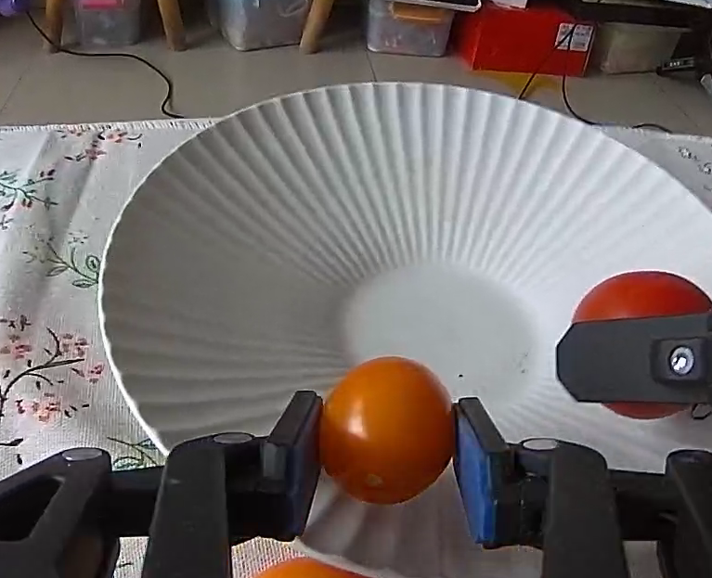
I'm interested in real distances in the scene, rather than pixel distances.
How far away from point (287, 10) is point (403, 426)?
3.554ft

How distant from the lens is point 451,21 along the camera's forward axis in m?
1.14

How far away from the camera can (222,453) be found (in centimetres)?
10.2

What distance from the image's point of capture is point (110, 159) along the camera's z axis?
0.29 meters

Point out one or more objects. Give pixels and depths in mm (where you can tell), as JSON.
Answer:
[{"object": "orange tomato", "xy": [386, 430], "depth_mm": 136}, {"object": "white ribbed plate", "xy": [407, 193], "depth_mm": 266}, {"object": "red tomato", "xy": [640, 300]}]

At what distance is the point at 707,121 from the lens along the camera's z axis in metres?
1.15

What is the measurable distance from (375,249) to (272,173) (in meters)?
0.05

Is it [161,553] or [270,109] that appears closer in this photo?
[161,553]

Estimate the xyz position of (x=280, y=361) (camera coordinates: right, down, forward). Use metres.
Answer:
(-0.022, 0.022, 0.205)

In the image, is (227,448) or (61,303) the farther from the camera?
(61,303)

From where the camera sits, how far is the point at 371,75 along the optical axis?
3.628ft

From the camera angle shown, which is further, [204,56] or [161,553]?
[204,56]

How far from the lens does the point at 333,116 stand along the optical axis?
269mm

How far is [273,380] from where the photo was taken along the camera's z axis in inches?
7.74

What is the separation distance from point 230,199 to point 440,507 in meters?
0.13

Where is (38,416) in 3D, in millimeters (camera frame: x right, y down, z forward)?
(-97, 40, 194)

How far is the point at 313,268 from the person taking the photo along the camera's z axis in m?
0.24

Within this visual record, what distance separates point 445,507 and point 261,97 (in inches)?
36.72
